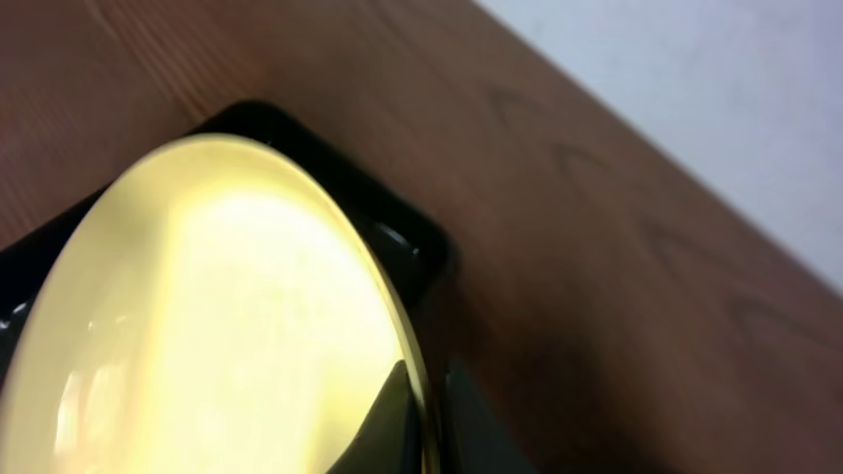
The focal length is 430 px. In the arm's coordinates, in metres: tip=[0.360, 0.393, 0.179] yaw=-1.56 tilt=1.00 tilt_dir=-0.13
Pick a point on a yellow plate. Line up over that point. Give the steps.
Yellow plate: at (217, 337)
Going straight down, the gripper lands at: (416, 392)
Error right in the image ≈ -0.055 m
Error up in the image ≈ 0.022 m
Image right, in the arm's axes = (cos(yaw), sin(yaw)) = (cos(-1.56), sin(-1.56)) = (0.011, -1.000)
Image up, in the arm's axes = (-sin(yaw), cos(yaw)) = (1.000, 0.011)
Move = error right × image right + error up × image up = -0.055 × (0.011, -1.000) + 0.022 × (1.000, 0.011) = (0.021, 0.055) m
Target = tip + move = (0.360, 0.393) + (0.021, 0.055) = (0.381, 0.448) m
Length of the move = √(0.021² + 0.055²) = 0.059 m
Lined up before moving (within 0.02 m)? 0.059 ≥ 0.02, so no
